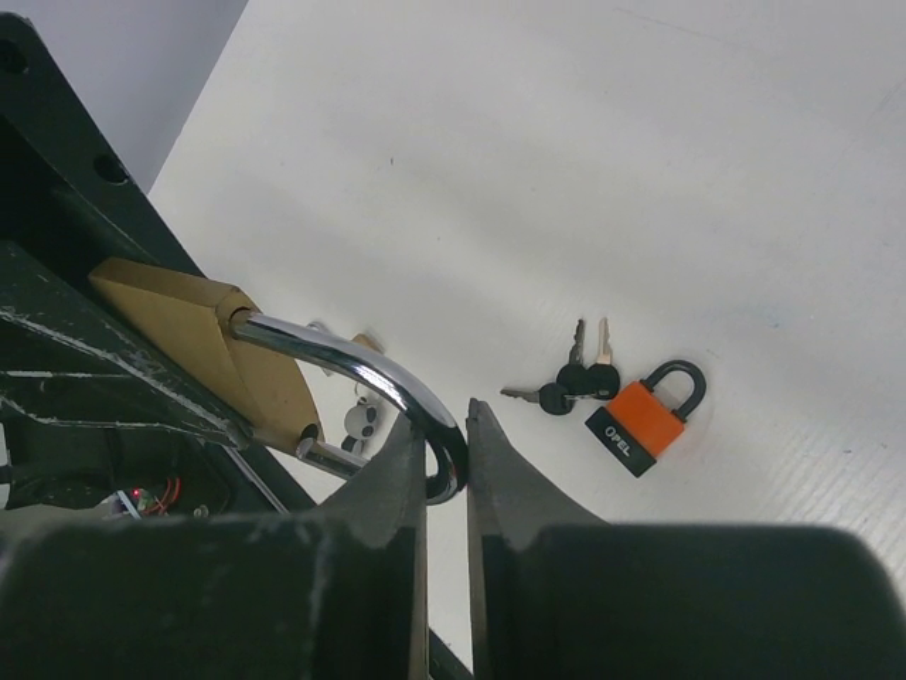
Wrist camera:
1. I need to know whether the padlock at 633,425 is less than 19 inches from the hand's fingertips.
yes
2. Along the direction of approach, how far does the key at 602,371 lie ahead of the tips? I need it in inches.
about 5.3 inches
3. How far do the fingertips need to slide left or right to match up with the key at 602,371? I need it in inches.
right 3.8 inches
